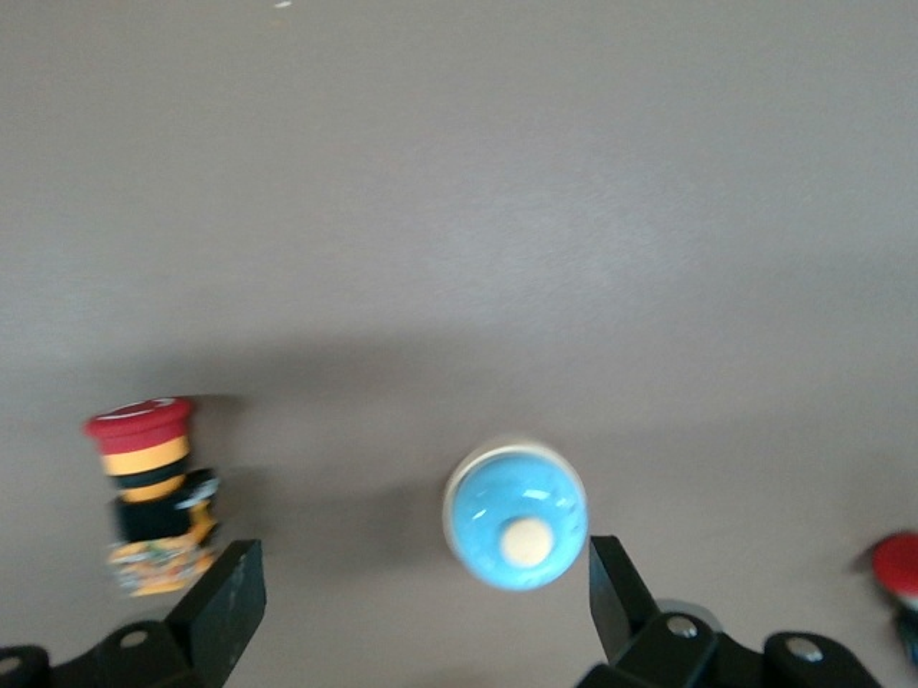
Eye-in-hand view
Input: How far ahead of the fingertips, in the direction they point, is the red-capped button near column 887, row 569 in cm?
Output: About 8.8cm
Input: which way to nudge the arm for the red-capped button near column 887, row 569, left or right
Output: Right
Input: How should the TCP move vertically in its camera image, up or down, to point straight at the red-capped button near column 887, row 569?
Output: Down
